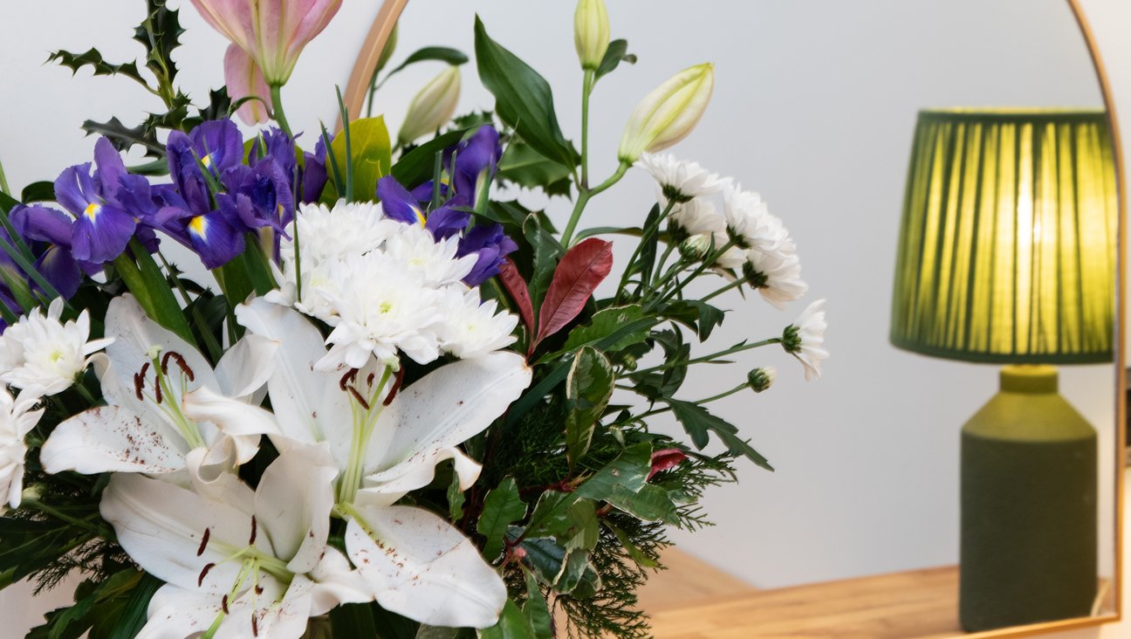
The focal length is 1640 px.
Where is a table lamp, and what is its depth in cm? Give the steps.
Pixel: (1018, 317)
Endpoints: (1000, 109), (1031, 620)
Apparent size = √((1031 - 1000)² + (620 - 109)²) = 512 px
Actual size ≈ 40.1 cm
Distance from the camera = focal length · actual size / apparent size = 1640 · 40.1 / 512 = 128.4 cm
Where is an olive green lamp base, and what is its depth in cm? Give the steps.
Pixel: (1027, 505)
Endpoints: (1023, 623), (1031, 366)
Apparent size = √((1031 - 1023)² + (623 - 366)²) = 257 px
Actual size ≈ 20.3 cm
Distance from the camera = focal length · actual size / apparent size = 1640 · 20.3 / 257 = 129.5 cm
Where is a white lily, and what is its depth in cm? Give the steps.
Pixel: (394, 463)
Endpoints: (262, 299), (483, 626)
Apparent size = √((483 - 262)² + (626 - 299)²) = 395 px
Actual size ≈ 18.6 cm
Distance from the camera = focal length · actual size / apparent size = 1640 · 18.6 / 395 = 77.2 cm
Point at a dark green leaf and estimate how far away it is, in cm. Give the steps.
Pixel: (522, 98)
Endpoints: (475, 17), (570, 167)
Apparent size = √((570 - 475)² + (167 - 17)²) = 178 px
Actual size ≈ 10.7 cm
Distance from the camera = focal length · actual size / apparent size = 1640 · 10.7 / 178 = 98.6 cm
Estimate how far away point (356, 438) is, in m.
0.775
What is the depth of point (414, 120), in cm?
107.0
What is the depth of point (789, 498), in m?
1.204
